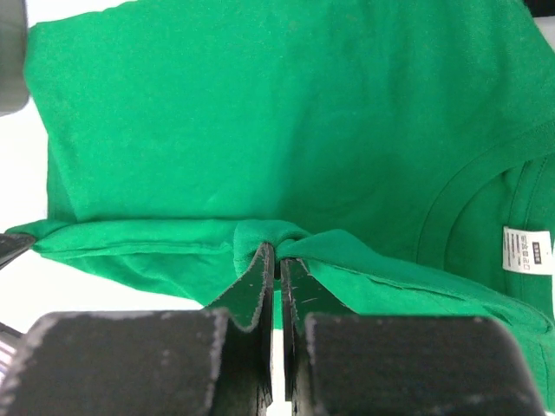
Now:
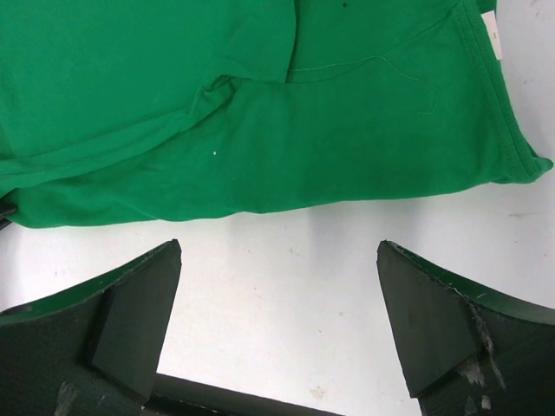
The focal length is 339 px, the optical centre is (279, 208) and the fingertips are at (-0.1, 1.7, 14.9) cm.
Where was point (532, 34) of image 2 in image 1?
out of view
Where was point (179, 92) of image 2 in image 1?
[234, 199]
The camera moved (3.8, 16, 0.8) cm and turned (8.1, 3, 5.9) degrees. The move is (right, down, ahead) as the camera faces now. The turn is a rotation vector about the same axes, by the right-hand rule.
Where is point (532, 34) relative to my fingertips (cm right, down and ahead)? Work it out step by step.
Match in image 1: out of view, so can't triangulate
Depth by eye ≈ 21.9 cm
Right of the camera ≈ 16.7 cm
Down from the camera ≈ -11.4 cm
From the fingertips = (right, down, depth) - fingertips = (16.7, -11.4, 21.9) - (-0.1, 1.7, 14.9) = (16.8, -13.1, 7.0) cm
Between the fingers? no
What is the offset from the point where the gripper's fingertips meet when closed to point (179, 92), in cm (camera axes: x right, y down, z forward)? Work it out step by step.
Match in image 1: (234, 199)
Lens distortion: small
Corrected for the turn = (234, 199) rotated by (-8.1, -3, -5.9) degrees = (217, 253)
Disparity in y = 253 - 92 = 161 px
Pixels from centre = 253 - 208 = 45 px
Depth = (focal length × move down - pixels from centre × move ahead) / disparity = (339 × 16 - 45 × 0.8) / 161 = (5424 - 36) / 161 = 5388 / 161 = 33.5 cm
Right of the camera = (x - centre x) × depth / focal length = (179 - 279) × 33.5 / 339 = -9.9 cm
Down from the camera = (y - centre y) × depth / focal length = (92 - 208) × 33.5 / 339 = -11.5 cm
From the fingertips = (right, down, depth) - fingertips = (-9.9, -11.5, 33.5) - (-0.1, 1.7, 14.9) = (-9.8, -13.2, 18.6) cm
Between the fingers? no
